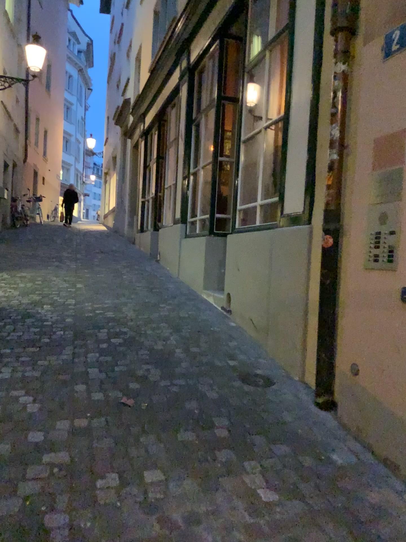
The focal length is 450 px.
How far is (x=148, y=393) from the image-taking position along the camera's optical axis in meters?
2.88

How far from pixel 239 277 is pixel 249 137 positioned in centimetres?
152

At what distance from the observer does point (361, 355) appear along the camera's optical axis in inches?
101

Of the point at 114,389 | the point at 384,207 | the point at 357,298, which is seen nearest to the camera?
the point at 384,207

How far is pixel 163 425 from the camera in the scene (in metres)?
2.50

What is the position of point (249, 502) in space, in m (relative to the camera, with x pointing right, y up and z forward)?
(0.20, -1.02, 1.92)

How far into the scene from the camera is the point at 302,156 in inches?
136

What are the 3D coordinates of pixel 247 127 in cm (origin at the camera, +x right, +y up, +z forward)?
(49, 149, 484)

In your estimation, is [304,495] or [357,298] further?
[357,298]

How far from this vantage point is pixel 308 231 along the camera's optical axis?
10.5 ft

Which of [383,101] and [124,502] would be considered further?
[383,101]

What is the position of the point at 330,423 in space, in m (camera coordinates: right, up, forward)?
(0.77, -0.95, 2.70)

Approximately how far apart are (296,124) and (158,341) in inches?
83.8

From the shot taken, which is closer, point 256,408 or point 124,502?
point 124,502

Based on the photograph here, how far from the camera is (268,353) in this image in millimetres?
3738

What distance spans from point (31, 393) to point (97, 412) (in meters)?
0.48

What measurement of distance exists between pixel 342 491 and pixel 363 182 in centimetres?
165

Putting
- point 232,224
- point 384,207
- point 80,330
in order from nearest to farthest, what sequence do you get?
point 384,207 < point 80,330 < point 232,224

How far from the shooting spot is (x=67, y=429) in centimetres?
237

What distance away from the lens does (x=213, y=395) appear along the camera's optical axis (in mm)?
2922

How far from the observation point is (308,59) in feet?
11.1

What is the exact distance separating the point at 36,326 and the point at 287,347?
225cm

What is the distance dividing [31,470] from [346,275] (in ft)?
6.59
